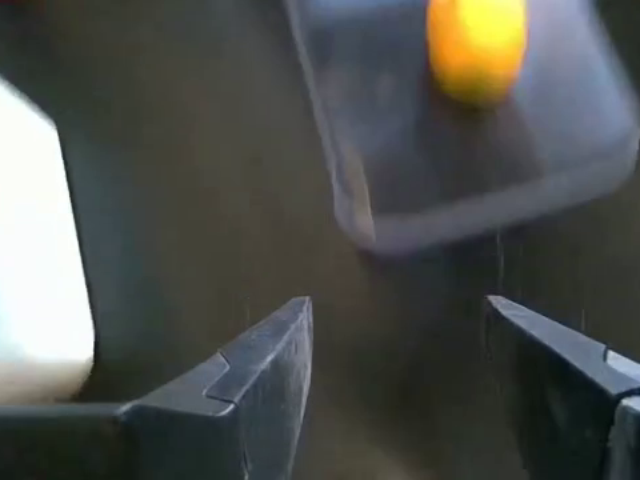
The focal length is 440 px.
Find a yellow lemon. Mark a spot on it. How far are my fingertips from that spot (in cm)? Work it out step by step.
Where the fingertips would meet: pixel (404, 314), depth ≈ 10.9 cm
Yellow lemon: pixel (476, 27), depth ≈ 23.4 cm
Ahead = object depth - fingertip depth = 23.4 - 10.9 = 12.5 cm
Right of the fingertips ≈ 5.1 cm
Down from the fingertips ≈ -13.5 cm
Distance = √(ahead² + right² + down²) = √(12.5² + 5.1² + (-13.5)²) = 19.1 cm
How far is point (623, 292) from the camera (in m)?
0.251
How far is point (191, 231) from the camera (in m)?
0.269
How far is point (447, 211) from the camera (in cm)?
26.4
